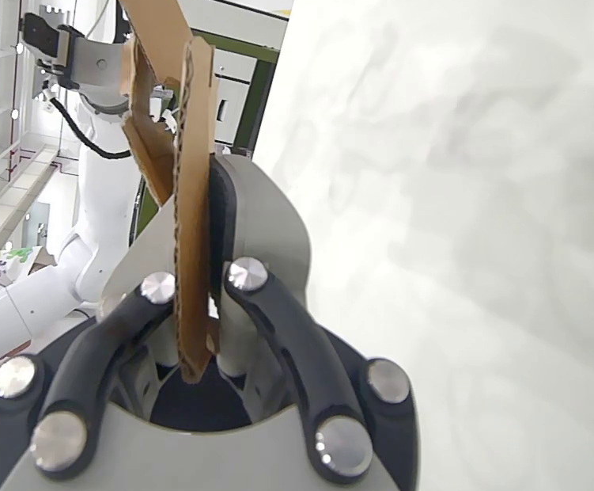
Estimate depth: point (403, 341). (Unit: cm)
The depth is 34.3 centimetres.
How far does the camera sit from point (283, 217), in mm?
Depth: 100 millimetres.
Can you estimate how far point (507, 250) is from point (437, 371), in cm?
10.4 centimetres or so.
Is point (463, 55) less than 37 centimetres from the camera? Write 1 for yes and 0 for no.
1
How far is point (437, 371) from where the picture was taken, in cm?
I'd say 30.9 centimetres.
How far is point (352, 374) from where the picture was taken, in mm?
About 78 millimetres from the camera.
